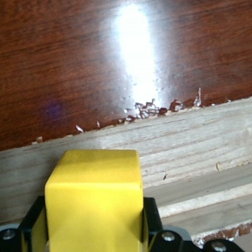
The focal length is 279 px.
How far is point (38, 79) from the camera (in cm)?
14.2
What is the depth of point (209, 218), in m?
0.203
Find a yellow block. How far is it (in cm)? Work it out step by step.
Position in the image: (94, 205)
Edge pixels: (45, 208), (143, 208)
Apparent size = 143 − 45 = 98 px
Physical size ≈ 4.9 cm
Distance from the camera = focal length × physical size ÷ apparent size = 279 × 4.9 ÷ 98 = 14.0 cm
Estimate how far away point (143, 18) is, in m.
0.150
